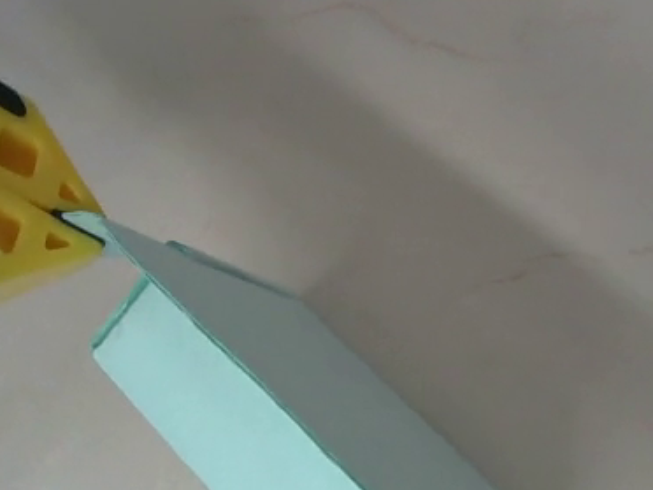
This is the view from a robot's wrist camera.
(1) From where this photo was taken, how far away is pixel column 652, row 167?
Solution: 30.5 centimeters.
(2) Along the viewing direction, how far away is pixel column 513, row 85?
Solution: 32.4 centimeters.
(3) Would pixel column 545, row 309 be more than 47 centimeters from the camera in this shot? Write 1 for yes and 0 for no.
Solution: 0
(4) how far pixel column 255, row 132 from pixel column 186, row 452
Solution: 18.0 centimeters.
